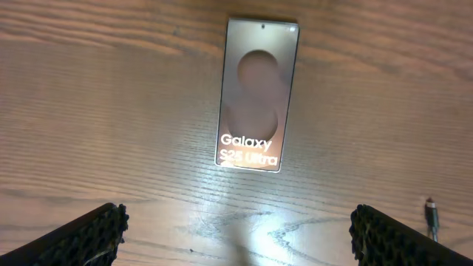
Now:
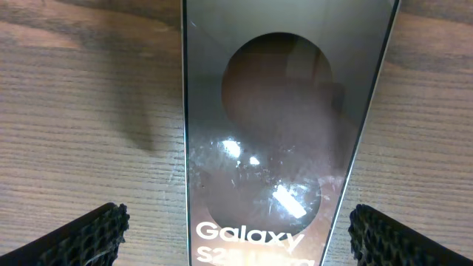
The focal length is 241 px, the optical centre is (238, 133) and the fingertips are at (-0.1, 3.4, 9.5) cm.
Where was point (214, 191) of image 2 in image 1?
[231, 117]
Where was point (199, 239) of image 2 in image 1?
[221, 145]
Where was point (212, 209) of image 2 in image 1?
[229, 126]
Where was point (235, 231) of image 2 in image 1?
[239, 139]
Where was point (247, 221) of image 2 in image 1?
[245, 133]
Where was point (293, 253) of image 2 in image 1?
[267, 152]
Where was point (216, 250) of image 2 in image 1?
[230, 151]
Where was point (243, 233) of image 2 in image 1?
[243, 141]
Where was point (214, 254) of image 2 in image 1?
[228, 154]
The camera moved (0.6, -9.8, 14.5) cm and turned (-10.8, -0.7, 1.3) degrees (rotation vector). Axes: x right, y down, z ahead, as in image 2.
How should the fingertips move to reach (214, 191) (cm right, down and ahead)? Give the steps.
Match in image 1: (231, 117)
Lens distortion: small
Without the rotation = (231, 117) rotated by (10.8, 0.7, -1.3) degrees = (233, 70)
Parallax in y = 70 - 191 = -121 px
Pixels from centre = 70 - 133 = -63 px
Depth = (focal length × move down - pixels from centre × move ahead) / parallax = (241 × (-9.8) - (-63) × 14.5) / (-121) = (-2361.8 - (-913.5)) / (-121) = -1448.3 / (-121) = 12.0 cm
Right of the camera = (x - centre x) × depth / focal length = (214 - 238) × 12.0 / 241 = -1.2 cm
Down from the camera = (y - centre y) × depth / focal length = (191 - 133) × 12.0 / 241 = 2.9 cm
Offset = (right, down, depth) - fingertips = (-1.2, 2.9, 12.0) - (-0.1, 3.4, 9.5) = (-1.1, -0.5, 2.5) cm
Between the fingers? no
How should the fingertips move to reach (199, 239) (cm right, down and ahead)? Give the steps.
Match in image 1: (221, 145)
Lens distortion: small
Without the rotation = (221, 145) rotated by (10.8, 0.7, -1.3) degrees = (224, 100)
Parallax in y = 100 - 239 = -139 px
Pixels from centre = 100 - 133 = -33 px
Depth = (focal length × move down - pixels from centre × move ahead) / parallax = (241 × (-9.8) - (-33) × 14.5) / (-139) = (-2361.8 - (-478.5)) / (-139) = -1883.3 / (-139) = 13.5 cm
Right of the camera = (x - centre x) × depth / focal length = (199 - 238) × 13.5 / 241 = -2.2 cm
Down from the camera = (y - centre y) × depth / focal length = (239 - 133) × 13.5 / 241 = 5.9 cm
Offset = (right, down, depth) - fingertips = (-2.2, 5.9, 13.5) - (-0.1, 3.4, 9.5) = (-2.1, 2.5, 4.0) cm
Between the fingers? no
